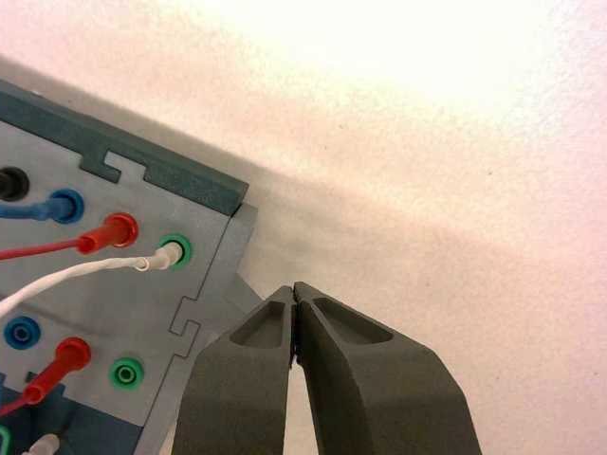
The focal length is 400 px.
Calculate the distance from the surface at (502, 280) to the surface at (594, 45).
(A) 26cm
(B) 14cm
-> B
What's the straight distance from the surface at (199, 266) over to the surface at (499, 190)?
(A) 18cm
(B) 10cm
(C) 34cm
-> A
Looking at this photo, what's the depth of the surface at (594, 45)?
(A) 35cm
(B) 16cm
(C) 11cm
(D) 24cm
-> D
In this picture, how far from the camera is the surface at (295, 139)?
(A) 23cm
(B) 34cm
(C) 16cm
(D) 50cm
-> A
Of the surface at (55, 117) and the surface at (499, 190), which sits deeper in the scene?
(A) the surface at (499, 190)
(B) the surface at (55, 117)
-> A
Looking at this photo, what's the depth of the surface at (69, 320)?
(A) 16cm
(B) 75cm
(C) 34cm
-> A
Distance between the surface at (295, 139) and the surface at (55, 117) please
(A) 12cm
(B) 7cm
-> A
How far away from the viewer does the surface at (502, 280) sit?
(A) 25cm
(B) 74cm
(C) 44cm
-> A
